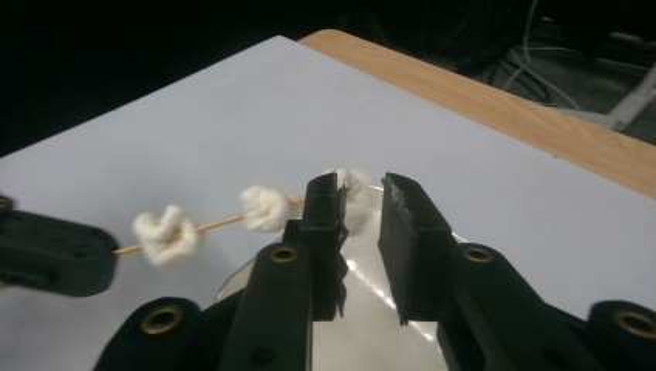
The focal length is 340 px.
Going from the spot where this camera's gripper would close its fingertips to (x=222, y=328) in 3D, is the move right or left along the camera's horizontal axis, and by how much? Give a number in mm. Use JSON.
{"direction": "left", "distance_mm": 30}

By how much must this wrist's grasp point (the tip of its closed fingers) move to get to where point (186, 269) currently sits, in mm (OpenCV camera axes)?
(-112, 55, 132)

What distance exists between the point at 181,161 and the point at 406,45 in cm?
134.5

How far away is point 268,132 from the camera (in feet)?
1.14

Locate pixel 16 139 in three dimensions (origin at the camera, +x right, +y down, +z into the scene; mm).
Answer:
(-464, -68, 498)

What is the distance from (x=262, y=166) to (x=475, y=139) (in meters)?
0.20

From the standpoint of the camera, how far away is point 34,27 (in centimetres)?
47.5

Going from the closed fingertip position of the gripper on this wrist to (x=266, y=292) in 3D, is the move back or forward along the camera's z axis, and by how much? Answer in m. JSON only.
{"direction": "back", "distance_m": 0.050}

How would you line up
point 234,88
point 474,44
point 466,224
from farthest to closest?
point 474,44, point 234,88, point 466,224

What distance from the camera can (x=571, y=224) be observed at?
0.792 ft

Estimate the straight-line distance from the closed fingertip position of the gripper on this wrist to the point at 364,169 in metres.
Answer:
0.19

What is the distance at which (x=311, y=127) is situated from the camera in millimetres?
346

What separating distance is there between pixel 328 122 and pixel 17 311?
290mm

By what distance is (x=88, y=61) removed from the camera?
21.26 inches

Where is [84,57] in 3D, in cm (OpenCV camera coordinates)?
(-38.8, -20.4, 53.3)

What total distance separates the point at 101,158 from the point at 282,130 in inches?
7.38

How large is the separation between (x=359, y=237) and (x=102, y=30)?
1.852ft

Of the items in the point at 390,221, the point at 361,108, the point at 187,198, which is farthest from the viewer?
the point at 361,108

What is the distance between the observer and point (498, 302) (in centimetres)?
5.7

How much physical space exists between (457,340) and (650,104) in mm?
1781

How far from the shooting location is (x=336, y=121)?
0.35 meters

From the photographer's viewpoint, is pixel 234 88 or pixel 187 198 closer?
pixel 187 198

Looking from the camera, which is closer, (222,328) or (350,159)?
(222,328)

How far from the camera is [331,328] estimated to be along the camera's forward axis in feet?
0.67

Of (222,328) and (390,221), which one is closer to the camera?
(222,328)

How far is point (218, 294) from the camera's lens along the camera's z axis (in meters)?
0.22

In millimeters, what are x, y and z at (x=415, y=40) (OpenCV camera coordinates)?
(373, -613, 1422)
